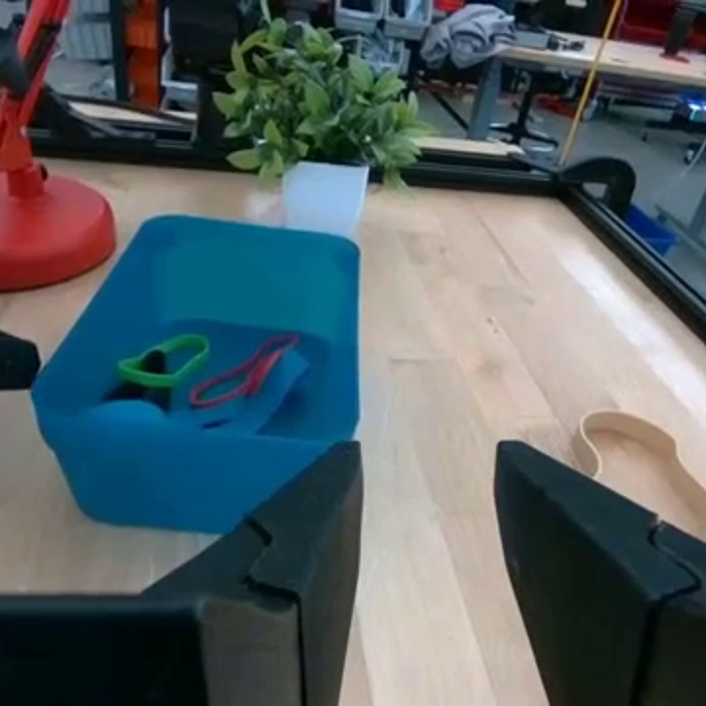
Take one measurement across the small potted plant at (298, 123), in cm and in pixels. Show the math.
Real span ≈ 15.9 cm
Edge pixels: (226, 81), (400, 183)
Span in pixels = √((400 − 226)² + (183 − 81)²) = 202 px
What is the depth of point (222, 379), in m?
0.360
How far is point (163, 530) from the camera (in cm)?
27.6
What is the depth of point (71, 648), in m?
0.035
